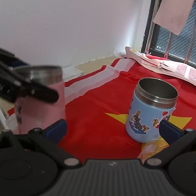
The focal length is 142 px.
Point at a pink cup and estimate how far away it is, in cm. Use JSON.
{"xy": [44, 113], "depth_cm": 16.1}
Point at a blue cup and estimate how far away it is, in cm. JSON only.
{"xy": [152, 109], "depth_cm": 22.5}
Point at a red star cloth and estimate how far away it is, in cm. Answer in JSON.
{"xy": [98, 121], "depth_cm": 31.2}
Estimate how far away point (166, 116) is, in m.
0.232
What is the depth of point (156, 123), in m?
0.235
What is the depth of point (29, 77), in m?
0.150
